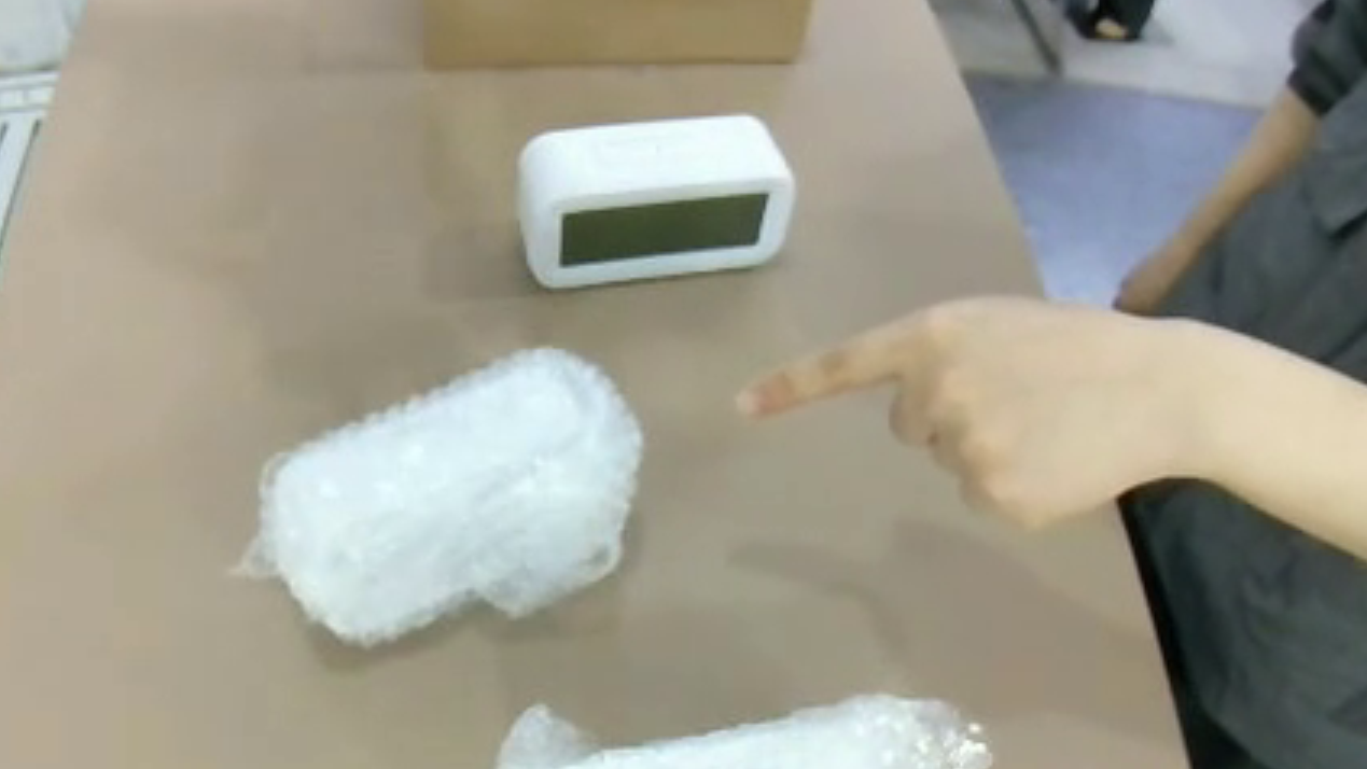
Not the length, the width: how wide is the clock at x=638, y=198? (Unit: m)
0.081 m
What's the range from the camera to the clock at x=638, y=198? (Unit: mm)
564 mm
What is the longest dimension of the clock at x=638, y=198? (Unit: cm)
13.8 cm
